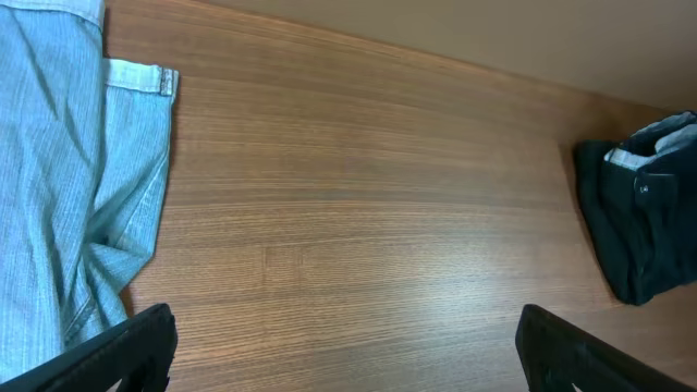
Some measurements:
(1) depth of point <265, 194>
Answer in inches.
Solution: about 14.4 inches
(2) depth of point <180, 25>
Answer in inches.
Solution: about 15.0 inches
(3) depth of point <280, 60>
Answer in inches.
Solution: about 16.5 inches
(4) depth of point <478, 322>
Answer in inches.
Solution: about 16.6 inches
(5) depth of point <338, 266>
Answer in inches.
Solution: about 14.7 inches
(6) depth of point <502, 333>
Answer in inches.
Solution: about 17.0 inches
